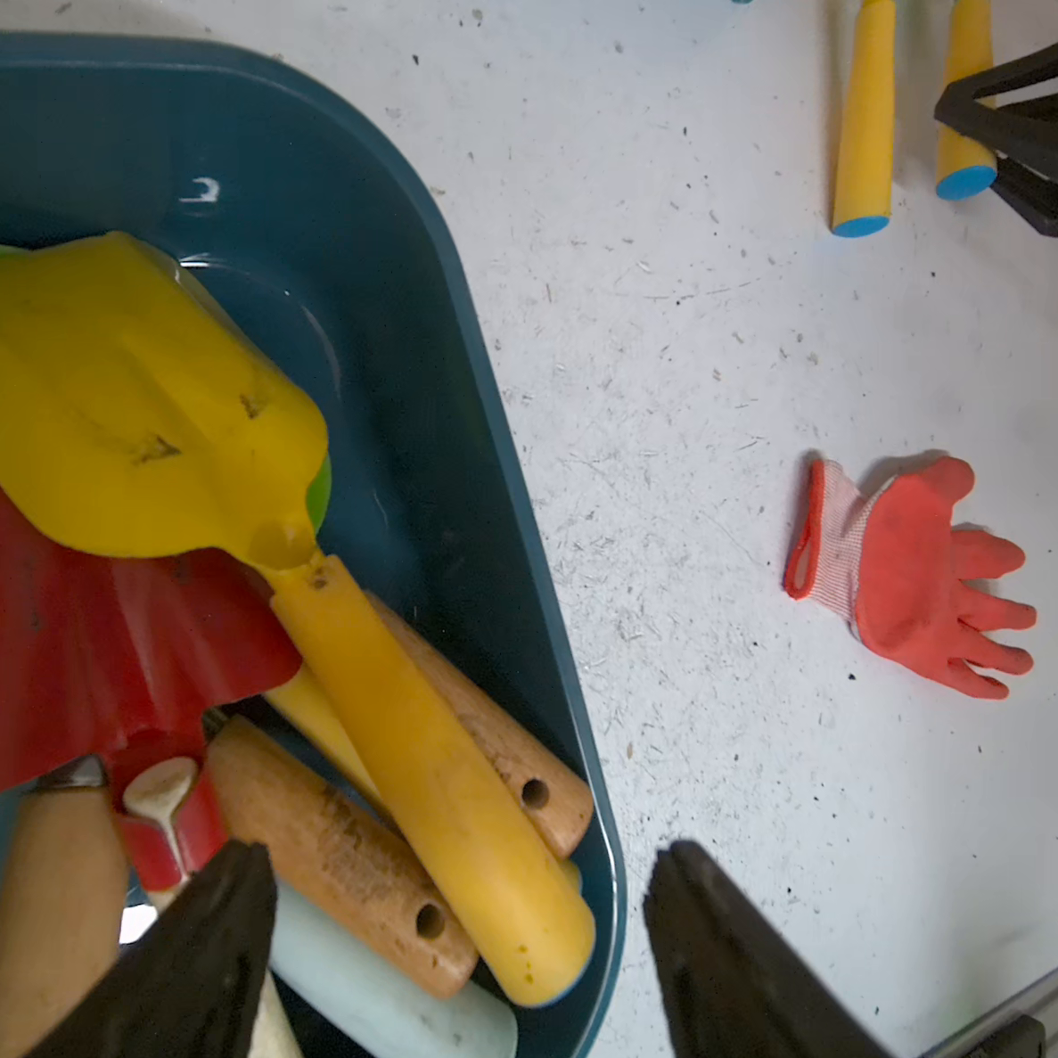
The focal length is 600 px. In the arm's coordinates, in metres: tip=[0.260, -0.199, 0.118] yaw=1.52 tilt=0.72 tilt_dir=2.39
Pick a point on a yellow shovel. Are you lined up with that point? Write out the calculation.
Yellow shovel: pixel (153, 443)
Where the gripper would land if it went straight down: (379, 796)
Offset right in the image ≈ -0.044 m
Offset up in the image ≈ 0.070 m
Image right, in the arm's axes = (cos(yaw), sin(yaw)) = (cos(1.52), sin(1.52)) = (0.051, 0.999)
Image up, in the arm's axes = (-sin(yaw), cos(yaw)) = (-0.999, 0.051)
Move = offset right × image right + offset up × image up = -0.044 × (0.051, 0.999) + 0.070 × (-0.999, 0.051) = (-0.072, -0.040) m
Goal = tip + move = (0.260, -0.199) + (-0.072, -0.040) = (0.188, -0.239) m
Distance to move = √((-0.072)² + (-0.040)²) = 0.082 m
Lined up (within 0.02 m)? 0.082 ≥ 0.02, so no
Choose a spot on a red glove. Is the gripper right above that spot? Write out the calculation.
Red glove: pixel (884, 562)
Where the gripper would land if it went straight down: (379, 796)
Offset right in the image ≈ 0.316 m
Offset up in the image ≈ 0.049 m
Image right, in the arm's axes = (cos(yaw), sin(yaw)) = (cos(1.52), sin(1.52)) = (0.051, 0.999)
Image up, in the arm's axes = (-sin(yaw), cos(yaw)) = (-0.999, 0.051)
Move = offset right × image right + offset up × image up = 0.316 × (0.051, 0.999) + 0.049 × (-0.999, 0.051) = (-0.033, 0.318) m
Goal = tip + move = (0.260, -0.199) + (-0.033, 0.318) = (0.227, 0.119) m
Distance to move = √((-0.033)² + 0.318²) = 0.320 m
Lined up (within 0.02 m)? 0.320 ≥ 0.02, so no
